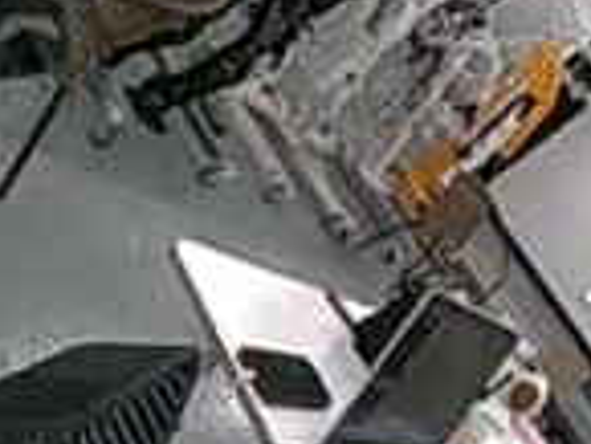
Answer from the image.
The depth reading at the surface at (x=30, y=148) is 2.3m.
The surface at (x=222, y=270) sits 1.2m from the camera.
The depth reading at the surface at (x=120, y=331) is 2.5m.
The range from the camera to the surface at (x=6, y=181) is 2.3m.
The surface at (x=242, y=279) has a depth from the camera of 1.3m.
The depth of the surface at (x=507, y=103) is 6.2m.
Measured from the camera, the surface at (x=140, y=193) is 3.1m away.
